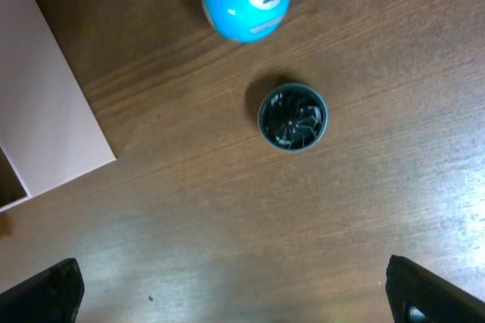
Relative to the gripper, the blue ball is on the right.
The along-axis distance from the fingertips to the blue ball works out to 14.3 cm.
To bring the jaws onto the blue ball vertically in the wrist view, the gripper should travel 7.6 cm up.
